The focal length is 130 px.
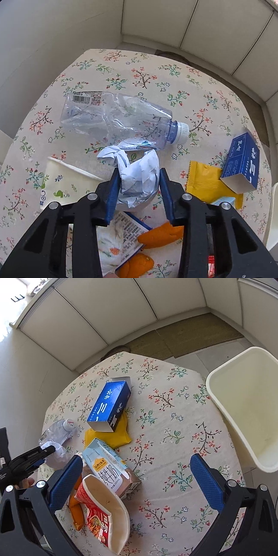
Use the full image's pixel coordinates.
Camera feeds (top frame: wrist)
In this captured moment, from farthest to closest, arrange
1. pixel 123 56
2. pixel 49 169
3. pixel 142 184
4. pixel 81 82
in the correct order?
pixel 123 56, pixel 81 82, pixel 49 169, pixel 142 184

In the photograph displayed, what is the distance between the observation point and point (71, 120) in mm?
163

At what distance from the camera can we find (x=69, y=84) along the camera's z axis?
231 mm

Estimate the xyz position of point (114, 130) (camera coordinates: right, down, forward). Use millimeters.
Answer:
(-32, -12, 173)

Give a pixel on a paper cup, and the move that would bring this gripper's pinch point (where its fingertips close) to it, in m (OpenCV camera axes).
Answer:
[66, 179], offset (-0.087, 0.013, 0.004)

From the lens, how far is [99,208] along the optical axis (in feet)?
0.227

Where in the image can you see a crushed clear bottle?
(119,115)

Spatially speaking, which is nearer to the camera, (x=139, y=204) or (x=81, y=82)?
(x=139, y=204)

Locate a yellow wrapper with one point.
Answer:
(202, 182)

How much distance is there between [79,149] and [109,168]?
0.177 ft

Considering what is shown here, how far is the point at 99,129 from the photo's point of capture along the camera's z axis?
6.85 inches

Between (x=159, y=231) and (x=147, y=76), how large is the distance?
0.265 m

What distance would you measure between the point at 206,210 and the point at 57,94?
29.1 centimetres

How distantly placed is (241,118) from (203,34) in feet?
2.043

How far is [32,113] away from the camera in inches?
7.74

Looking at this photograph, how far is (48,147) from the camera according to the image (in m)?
0.178

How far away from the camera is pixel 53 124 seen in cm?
19.4

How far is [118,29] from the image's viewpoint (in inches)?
24.30

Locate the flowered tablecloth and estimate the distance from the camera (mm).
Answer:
(157,81), 244 mm

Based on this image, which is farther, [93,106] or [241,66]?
[241,66]

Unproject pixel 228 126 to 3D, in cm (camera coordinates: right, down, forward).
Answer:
(19.5, -2.8, 23.8)
